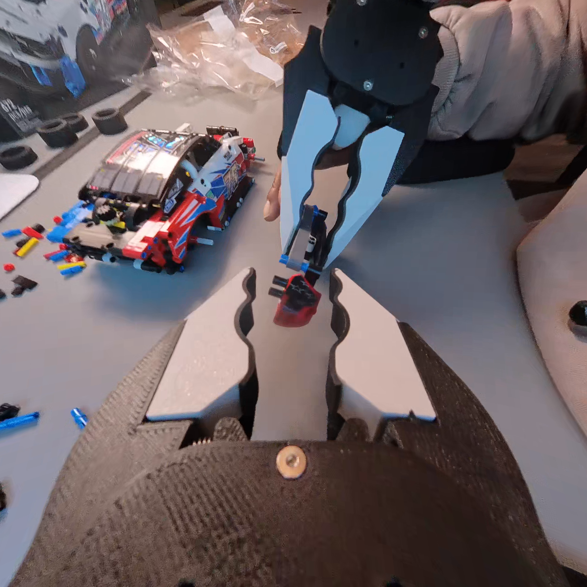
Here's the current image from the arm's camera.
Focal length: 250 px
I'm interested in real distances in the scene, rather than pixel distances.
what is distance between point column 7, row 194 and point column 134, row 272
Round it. Approx. 24 centimetres
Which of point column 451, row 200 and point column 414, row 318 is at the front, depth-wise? Point column 414, row 318
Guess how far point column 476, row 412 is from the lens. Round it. Approx. 6 centimetres
